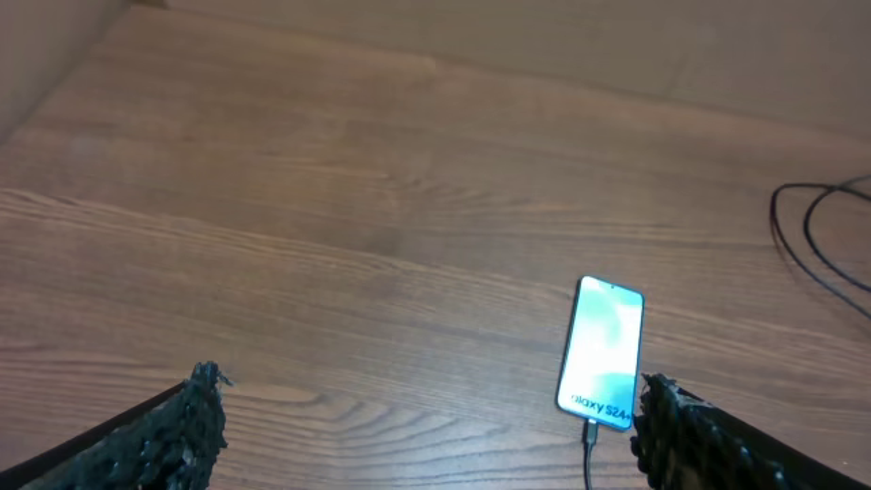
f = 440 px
The distance from the camera to the phone at <603, 347> comes out to 18.5 inches.
The left-right offset of the phone at <603, 347> with respect to the end effector is 7.0 inches right.
